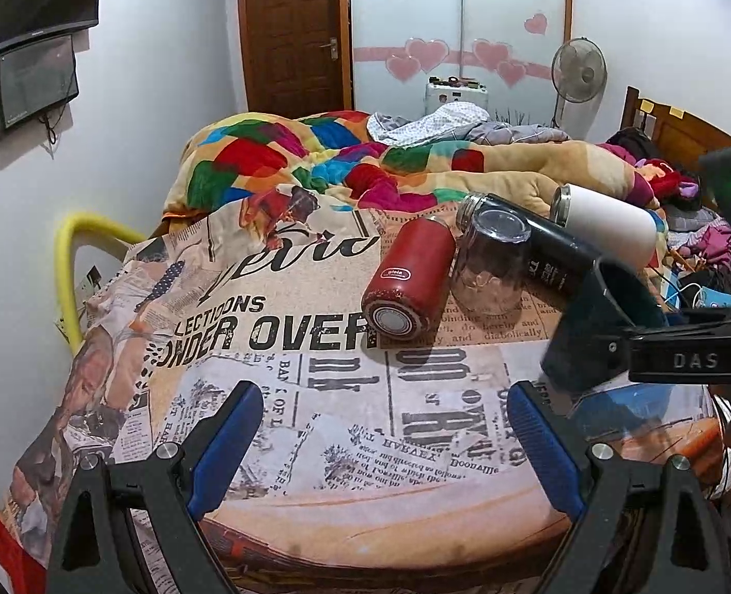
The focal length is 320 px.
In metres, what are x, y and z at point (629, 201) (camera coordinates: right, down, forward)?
(0.662, -0.246, 0.568)

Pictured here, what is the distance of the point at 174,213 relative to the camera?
2.284 feet

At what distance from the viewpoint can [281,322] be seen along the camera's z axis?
0.30 metres

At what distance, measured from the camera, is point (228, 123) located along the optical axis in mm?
777

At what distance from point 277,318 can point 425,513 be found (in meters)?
0.22

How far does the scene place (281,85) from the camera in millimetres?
2201

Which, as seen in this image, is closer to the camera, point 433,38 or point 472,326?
point 472,326

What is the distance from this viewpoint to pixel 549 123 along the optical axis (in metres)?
1.76

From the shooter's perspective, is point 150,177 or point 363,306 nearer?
point 363,306

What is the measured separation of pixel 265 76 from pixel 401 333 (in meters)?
2.82

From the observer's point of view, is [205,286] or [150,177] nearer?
[205,286]

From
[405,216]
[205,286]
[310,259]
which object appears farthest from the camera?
[405,216]

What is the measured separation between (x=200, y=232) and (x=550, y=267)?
64.3cm

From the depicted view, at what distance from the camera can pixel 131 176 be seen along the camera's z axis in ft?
3.69

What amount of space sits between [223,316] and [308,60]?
2.64 meters

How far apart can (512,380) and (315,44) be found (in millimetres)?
2777

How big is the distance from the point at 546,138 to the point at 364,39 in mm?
1556

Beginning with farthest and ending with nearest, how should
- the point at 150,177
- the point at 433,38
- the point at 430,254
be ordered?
the point at 433,38 → the point at 150,177 → the point at 430,254

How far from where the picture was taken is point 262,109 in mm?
2348

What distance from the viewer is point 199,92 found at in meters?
1.63

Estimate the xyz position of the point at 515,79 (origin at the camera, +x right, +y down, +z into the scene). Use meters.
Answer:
(0.990, -1.483, 1.603)

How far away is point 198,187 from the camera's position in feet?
2.13

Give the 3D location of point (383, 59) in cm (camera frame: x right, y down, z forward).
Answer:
(9.1, -152.0, 161.8)
